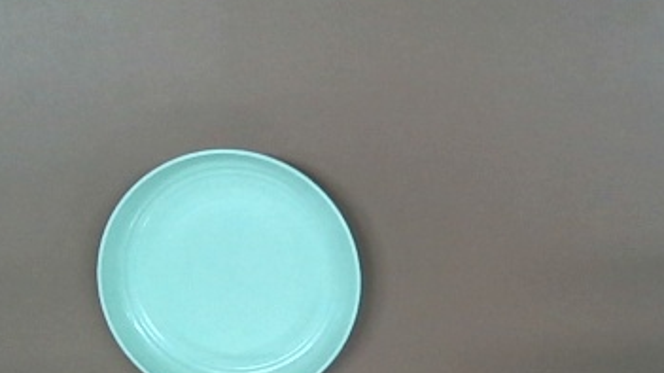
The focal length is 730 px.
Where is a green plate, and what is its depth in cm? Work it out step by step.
Position in the image: (227, 277)
Opposite edges: (97, 278), (362, 278)
Size in the image = 362 - 97 = 265 px
Actual size ~ 20.0 cm
Depth = focal length * actual size / size in the image = 730 * 20.0 / 265 = 55.1 cm
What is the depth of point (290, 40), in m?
0.537
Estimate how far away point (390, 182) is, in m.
0.555
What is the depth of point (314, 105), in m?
0.546
